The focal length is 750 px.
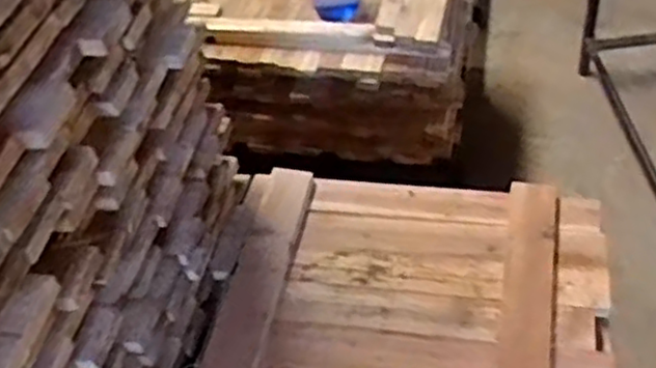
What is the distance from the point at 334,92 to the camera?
1570 millimetres

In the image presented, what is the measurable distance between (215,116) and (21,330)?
1.565 feet

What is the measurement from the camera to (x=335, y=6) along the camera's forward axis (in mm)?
1690

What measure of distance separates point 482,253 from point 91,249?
20.17 inches

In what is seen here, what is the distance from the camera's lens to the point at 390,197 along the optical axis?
3.584ft

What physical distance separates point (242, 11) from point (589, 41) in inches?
37.22

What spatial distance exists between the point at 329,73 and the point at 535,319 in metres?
0.77

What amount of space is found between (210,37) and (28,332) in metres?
1.07

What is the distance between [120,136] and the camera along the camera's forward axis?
78.8 cm

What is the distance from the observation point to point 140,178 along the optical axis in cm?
84.2

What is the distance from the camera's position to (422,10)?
1520mm

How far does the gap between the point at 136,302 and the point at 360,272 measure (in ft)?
0.99

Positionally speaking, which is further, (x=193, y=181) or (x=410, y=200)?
(x=410, y=200)

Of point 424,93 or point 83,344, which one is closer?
point 83,344

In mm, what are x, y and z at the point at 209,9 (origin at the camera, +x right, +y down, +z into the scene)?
(-251, -372, 1629)

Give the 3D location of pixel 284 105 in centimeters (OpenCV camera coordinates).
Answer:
(-9.0, -16.9, 162.2)

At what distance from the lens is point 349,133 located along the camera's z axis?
5.442 feet

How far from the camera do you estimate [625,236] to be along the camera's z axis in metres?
1.56

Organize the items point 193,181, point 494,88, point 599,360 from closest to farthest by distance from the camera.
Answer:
point 599,360 → point 193,181 → point 494,88

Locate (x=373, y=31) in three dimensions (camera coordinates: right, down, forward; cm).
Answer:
(9.1, -30.5, 150.3)

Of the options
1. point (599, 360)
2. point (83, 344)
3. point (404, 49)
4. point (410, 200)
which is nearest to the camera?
point (83, 344)

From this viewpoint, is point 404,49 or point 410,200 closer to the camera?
point 410,200

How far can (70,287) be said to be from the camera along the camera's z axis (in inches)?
28.03
